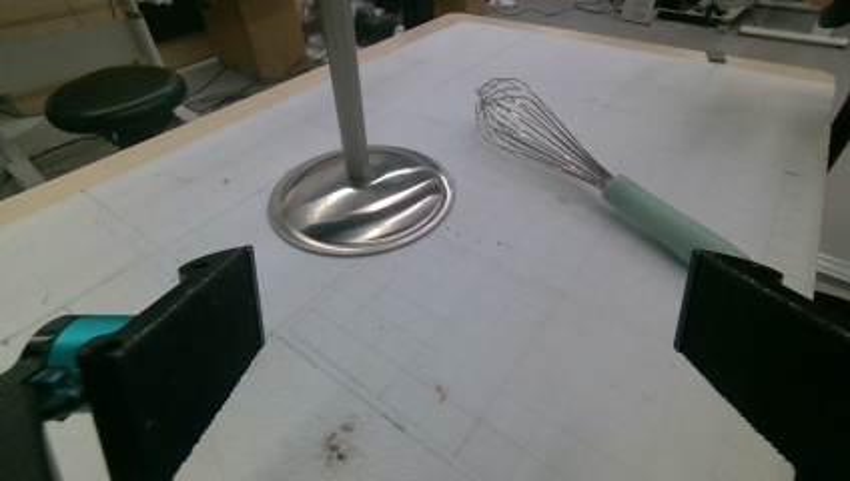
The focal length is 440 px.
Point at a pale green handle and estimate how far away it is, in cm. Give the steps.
Location: (664, 225)
Opposite edges: (662, 243), (681, 212)
Apparent span = √((681 − 662)² + (243 − 212)²) = 36 px
Real span ≈ 2.4 cm
Distance = focal length × real span ÷ apparent span = 440 × 2.4 ÷ 36 = 29.3 cm
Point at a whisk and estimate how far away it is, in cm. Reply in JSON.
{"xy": [554, 147], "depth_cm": 39.9}
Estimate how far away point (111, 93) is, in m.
1.066
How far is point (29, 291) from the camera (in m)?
0.286
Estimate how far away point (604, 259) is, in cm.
29.2
